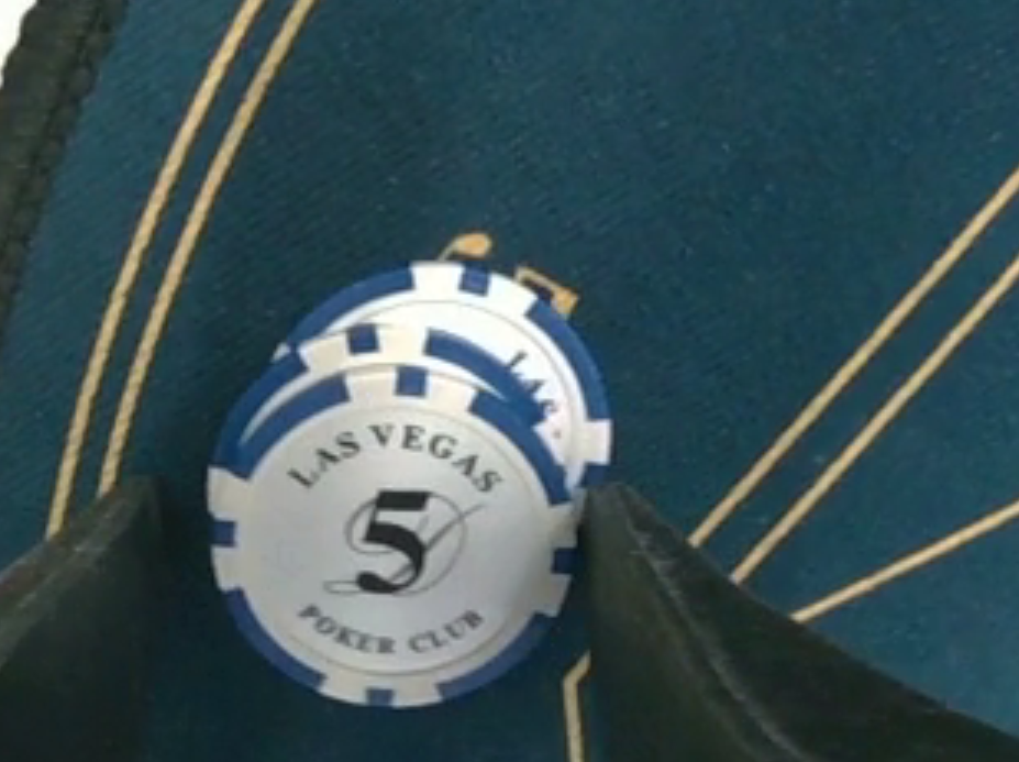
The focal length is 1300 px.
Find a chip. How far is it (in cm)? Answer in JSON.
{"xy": [394, 506], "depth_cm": 13.8}
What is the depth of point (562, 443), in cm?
14.2
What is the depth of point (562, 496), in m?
0.140
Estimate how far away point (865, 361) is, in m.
0.149
